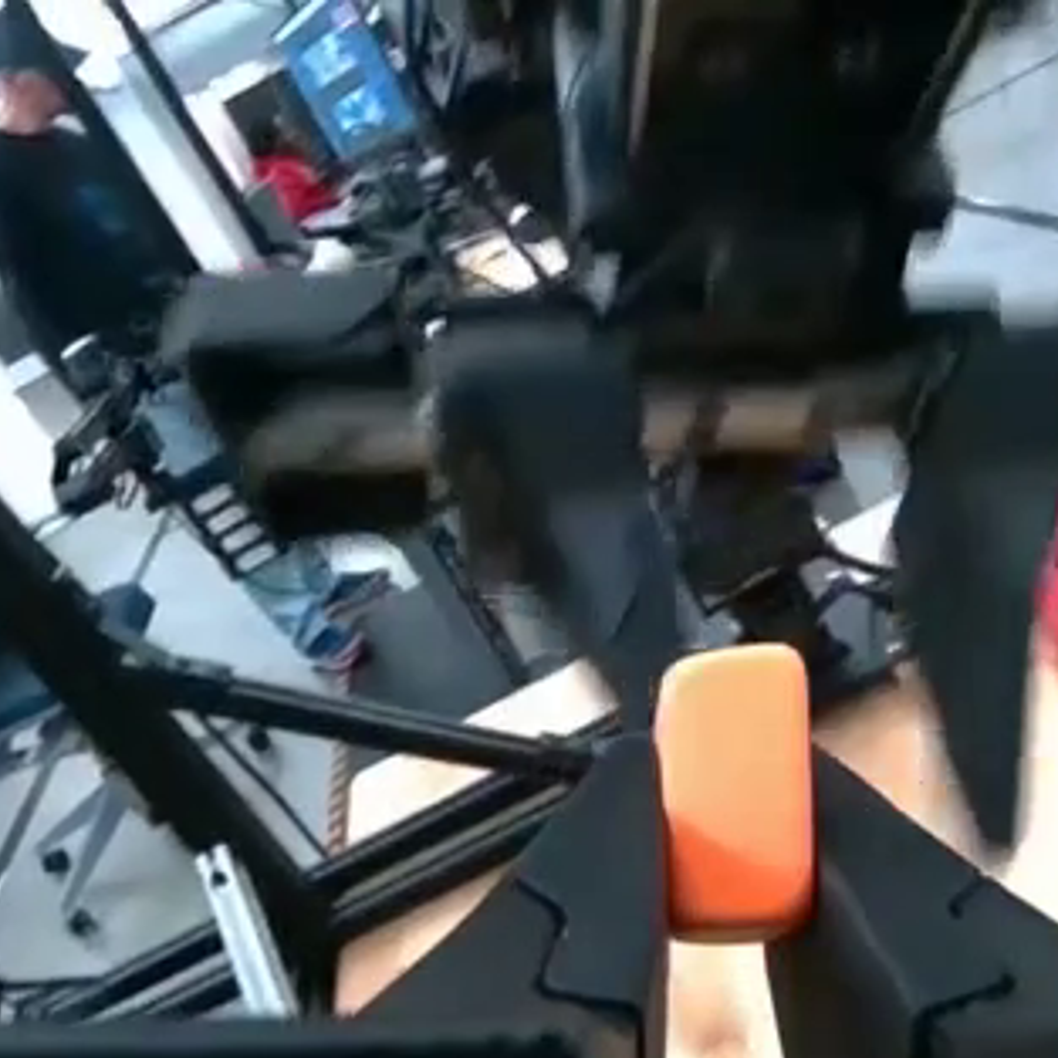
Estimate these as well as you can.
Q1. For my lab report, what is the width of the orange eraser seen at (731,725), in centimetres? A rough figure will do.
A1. 1

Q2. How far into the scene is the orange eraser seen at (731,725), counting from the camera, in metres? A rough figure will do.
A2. 0.09

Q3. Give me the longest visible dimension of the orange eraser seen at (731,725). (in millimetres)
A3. 22

